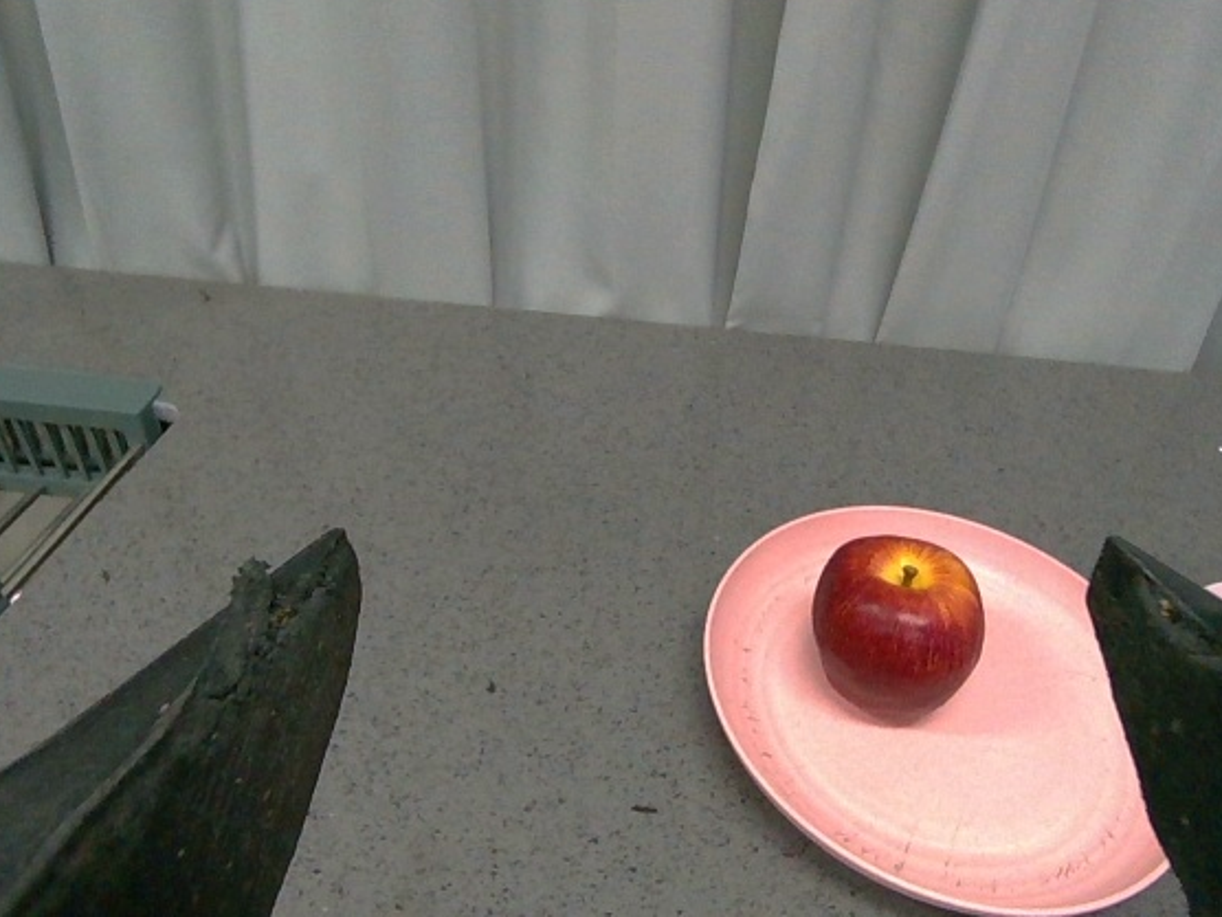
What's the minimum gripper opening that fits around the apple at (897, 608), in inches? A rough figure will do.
3 inches, roughly.
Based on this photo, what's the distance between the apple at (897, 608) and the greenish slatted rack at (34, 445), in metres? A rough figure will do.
My estimate is 0.58 metres.
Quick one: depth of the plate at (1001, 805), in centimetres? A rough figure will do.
38 centimetres, roughly.
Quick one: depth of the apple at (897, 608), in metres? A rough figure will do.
It's roughly 0.38 metres from the lens.
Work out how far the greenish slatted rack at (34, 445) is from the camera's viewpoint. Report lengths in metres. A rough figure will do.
Somewhere near 0.61 metres.
